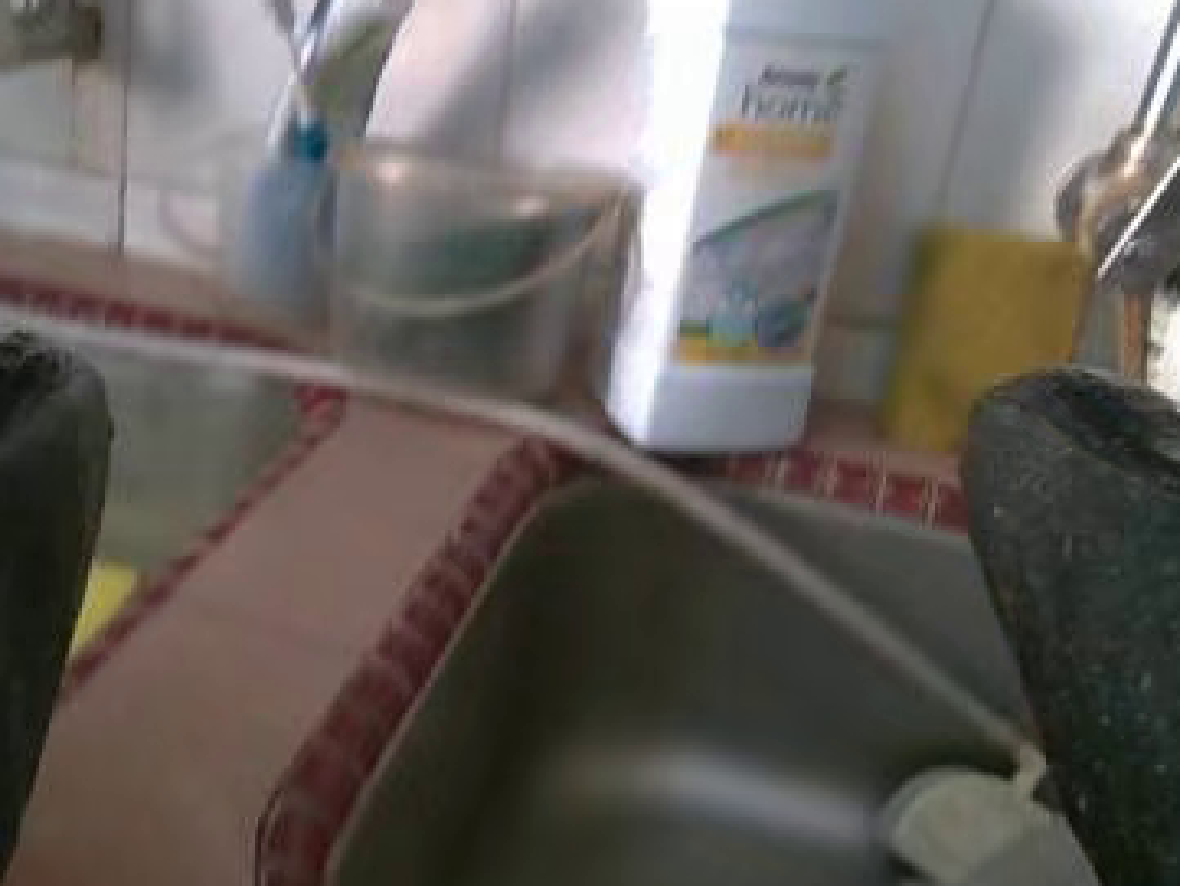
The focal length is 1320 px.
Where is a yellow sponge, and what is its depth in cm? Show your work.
Position in the image: (992, 295)
Endpoints: (904, 325), (1060, 362)
Size in pixels = √((1060 − 904)² + (362 − 325)²) = 160 px
Actual size ≈ 6.1 cm
Distance = focal length × actual size / size in pixels = 1320 × 6.1 / 160 = 50.3 cm
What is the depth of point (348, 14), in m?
0.520
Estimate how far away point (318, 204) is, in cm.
56.3
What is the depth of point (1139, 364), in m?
0.489
